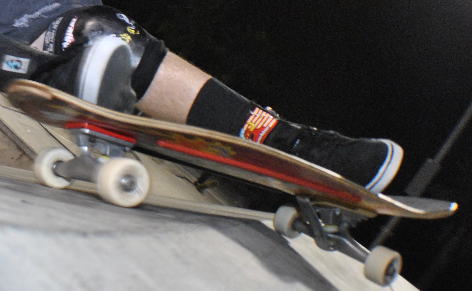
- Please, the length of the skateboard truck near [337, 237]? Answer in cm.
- roughly 20 centimetres
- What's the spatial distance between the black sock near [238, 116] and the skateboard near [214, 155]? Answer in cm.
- roughly 11 centimetres
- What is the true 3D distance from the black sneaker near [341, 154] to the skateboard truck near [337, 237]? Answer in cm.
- roughly 13 centimetres
